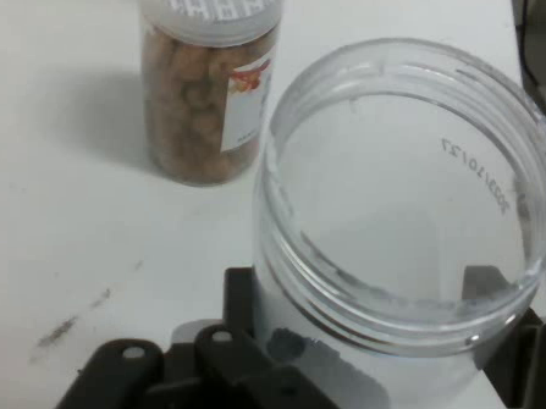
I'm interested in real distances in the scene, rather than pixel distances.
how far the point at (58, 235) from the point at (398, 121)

0.238 m

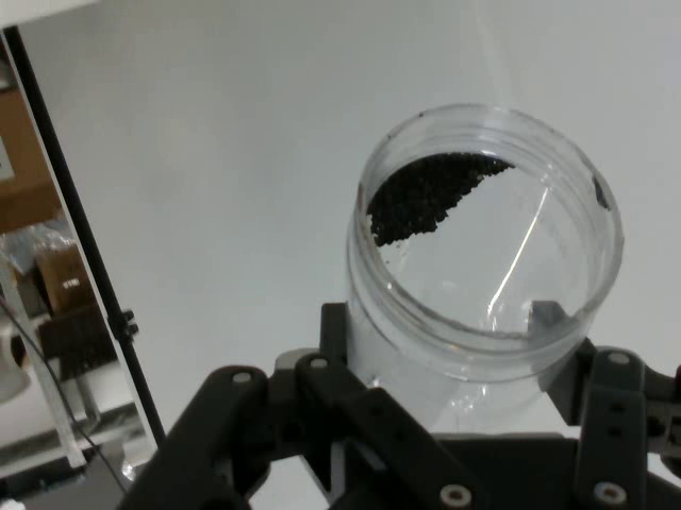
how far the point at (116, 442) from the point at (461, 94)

2.826 m

